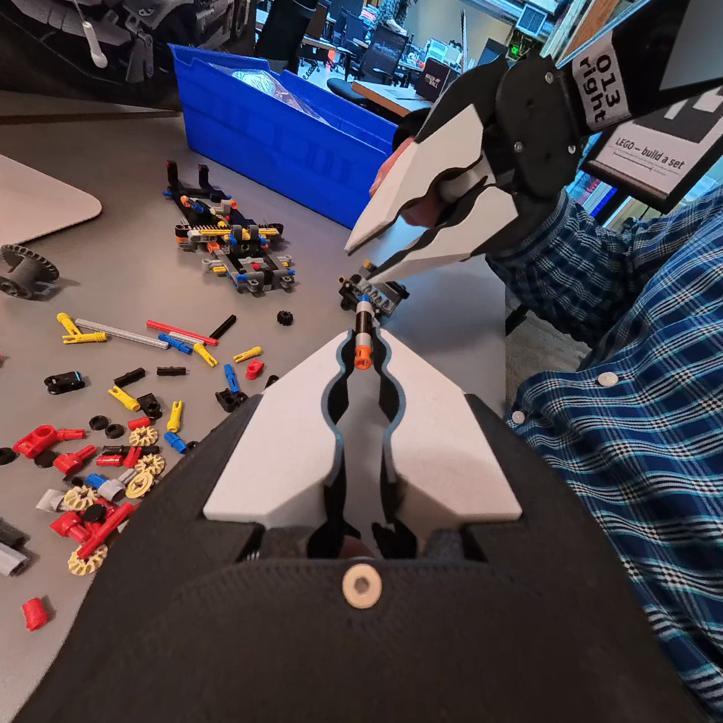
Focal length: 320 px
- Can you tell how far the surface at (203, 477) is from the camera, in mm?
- 70 mm
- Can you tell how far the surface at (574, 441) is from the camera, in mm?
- 219 mm
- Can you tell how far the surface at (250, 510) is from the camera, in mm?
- 64 mm
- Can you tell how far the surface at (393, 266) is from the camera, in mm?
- 176 mm
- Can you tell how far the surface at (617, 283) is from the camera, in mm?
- 337 mm
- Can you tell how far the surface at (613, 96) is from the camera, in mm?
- 165 mm
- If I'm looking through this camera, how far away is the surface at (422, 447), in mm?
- 77 mm
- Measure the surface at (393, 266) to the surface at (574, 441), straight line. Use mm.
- 175 mm
